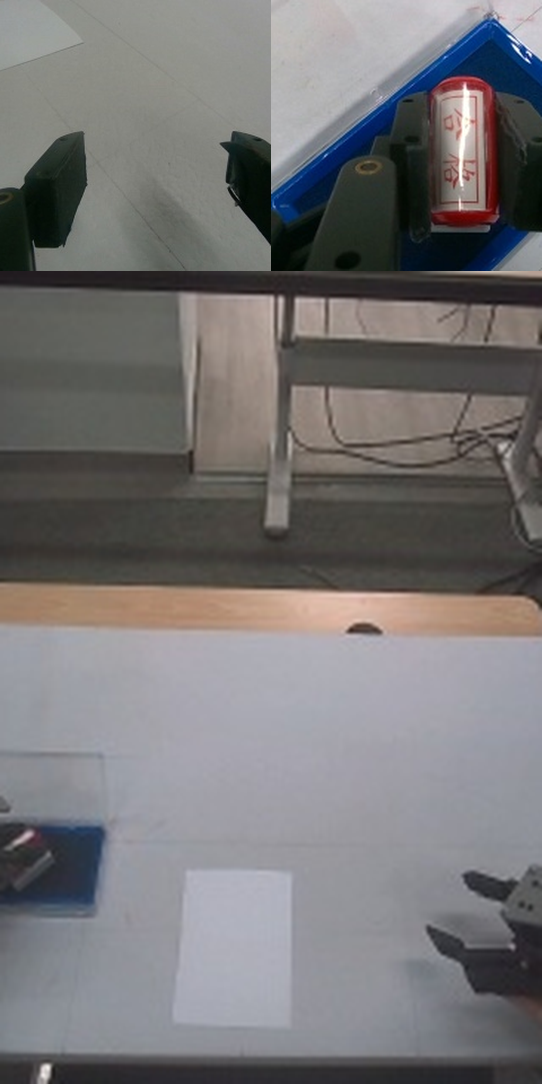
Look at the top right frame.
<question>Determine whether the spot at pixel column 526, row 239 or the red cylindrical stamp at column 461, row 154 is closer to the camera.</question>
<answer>red cylindrical stamp at column 461, row 154</answer>
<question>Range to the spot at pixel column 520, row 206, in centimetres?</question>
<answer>8</answer>
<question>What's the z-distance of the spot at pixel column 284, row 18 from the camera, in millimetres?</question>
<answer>185</answer>
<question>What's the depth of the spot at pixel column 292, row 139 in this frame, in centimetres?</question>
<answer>16</answer>
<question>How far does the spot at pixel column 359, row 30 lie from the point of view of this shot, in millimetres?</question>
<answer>178</answer>
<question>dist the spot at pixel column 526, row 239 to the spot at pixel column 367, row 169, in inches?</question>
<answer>4</answer>
